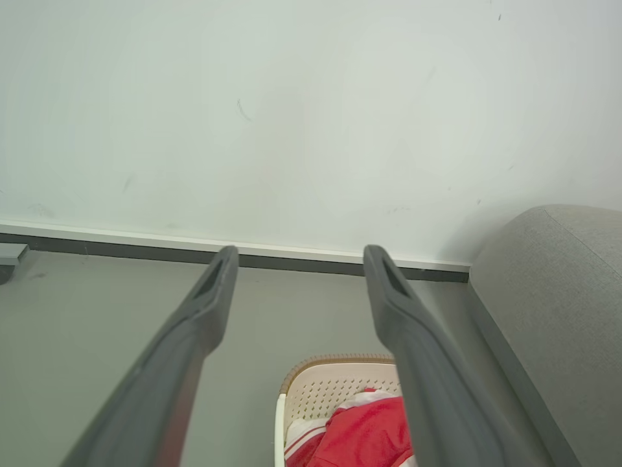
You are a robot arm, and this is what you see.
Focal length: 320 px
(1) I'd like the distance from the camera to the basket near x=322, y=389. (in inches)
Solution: Roughly 18.8 inches
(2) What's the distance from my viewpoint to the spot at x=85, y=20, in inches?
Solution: Roughly 18.0 inches
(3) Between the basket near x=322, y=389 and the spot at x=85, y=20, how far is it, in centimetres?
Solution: Roughly 67.0 centimetres
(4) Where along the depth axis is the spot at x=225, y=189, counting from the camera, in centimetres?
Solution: Roughly 64.6 centimetres
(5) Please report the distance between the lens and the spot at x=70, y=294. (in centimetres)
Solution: Roughly 59.7 centimetres
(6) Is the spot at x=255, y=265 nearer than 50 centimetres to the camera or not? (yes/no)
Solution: No
